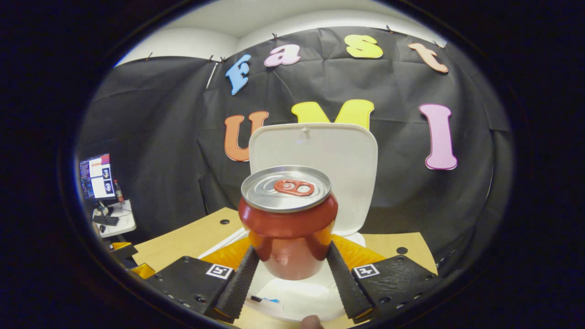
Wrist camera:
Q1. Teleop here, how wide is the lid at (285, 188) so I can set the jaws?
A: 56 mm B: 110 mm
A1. A

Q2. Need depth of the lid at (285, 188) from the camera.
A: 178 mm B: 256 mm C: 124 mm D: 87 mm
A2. D

